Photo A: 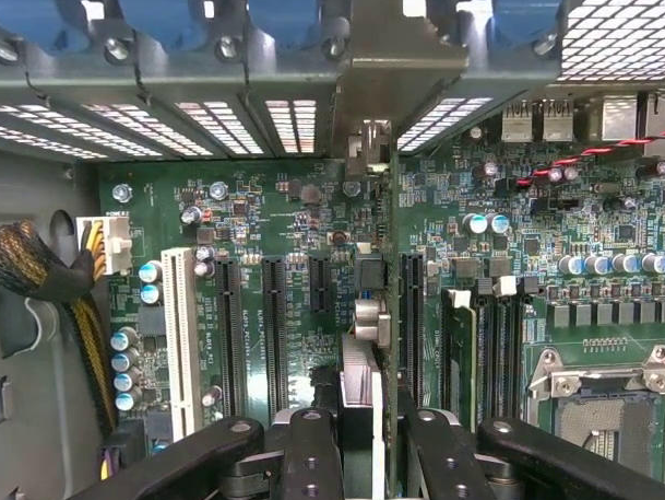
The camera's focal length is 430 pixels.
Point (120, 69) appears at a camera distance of 0.08 m.
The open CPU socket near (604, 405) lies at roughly 0.20 m from the camera.
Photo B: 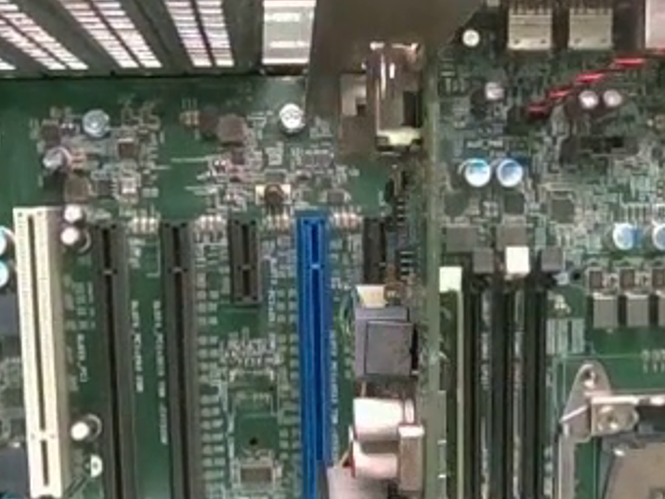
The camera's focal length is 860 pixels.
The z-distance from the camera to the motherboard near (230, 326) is 0.26 m.
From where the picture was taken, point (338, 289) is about 0.26 m away.
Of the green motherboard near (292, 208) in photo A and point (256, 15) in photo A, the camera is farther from the green motherboard near (292, 208) in photo A.
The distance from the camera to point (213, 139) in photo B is 0.26 m.
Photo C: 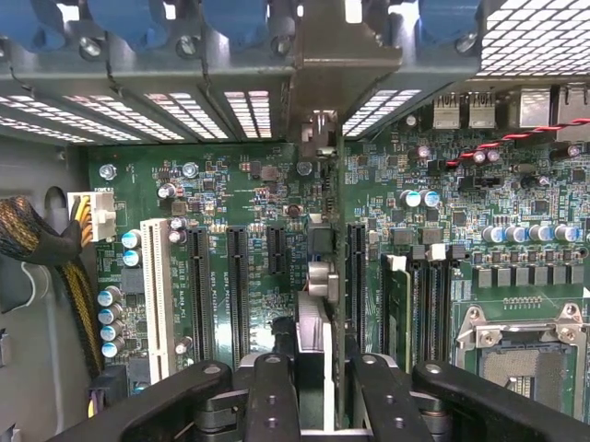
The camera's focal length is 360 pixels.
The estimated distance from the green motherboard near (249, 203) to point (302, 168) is 0.03 m.
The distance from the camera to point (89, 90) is 0.09 m.
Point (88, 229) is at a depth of 0.16 m.
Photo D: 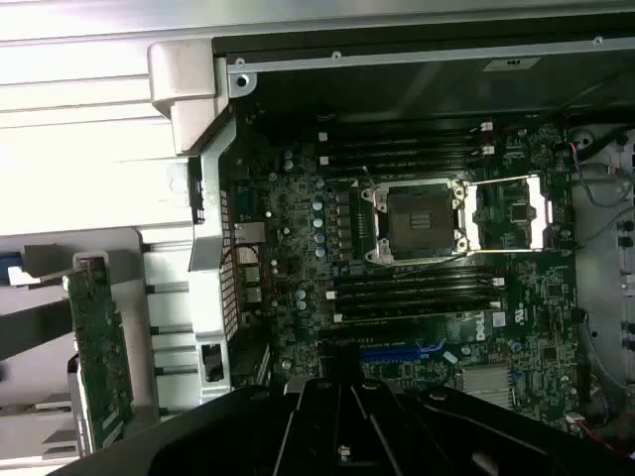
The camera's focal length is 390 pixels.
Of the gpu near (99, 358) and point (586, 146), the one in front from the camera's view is the gpu near (99, 358).
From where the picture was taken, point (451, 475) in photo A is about 0.08 m away.
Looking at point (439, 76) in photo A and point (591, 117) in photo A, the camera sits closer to point (439, 76) in photo A.
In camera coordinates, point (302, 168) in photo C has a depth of 0.19 m.
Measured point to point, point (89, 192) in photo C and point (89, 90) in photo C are 0.09 m apart.
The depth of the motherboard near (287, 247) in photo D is 0.35 m.
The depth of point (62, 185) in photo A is 0.17 m.
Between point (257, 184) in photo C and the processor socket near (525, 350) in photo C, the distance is 0.17 m.
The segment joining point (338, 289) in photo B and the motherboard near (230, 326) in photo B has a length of 0.04 m.
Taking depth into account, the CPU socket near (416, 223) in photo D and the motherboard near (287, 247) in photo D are 0.12 m apart.
